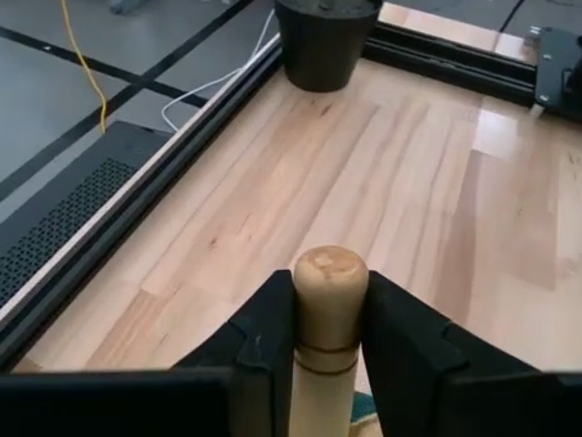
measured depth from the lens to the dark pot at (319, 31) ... 0.43 meters
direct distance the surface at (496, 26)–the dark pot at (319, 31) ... 2.65 meters
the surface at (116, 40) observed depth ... 2.10 meters
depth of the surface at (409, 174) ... 0.42 meters
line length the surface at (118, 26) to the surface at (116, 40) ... 0.15 meters
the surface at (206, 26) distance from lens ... 2.25 meters
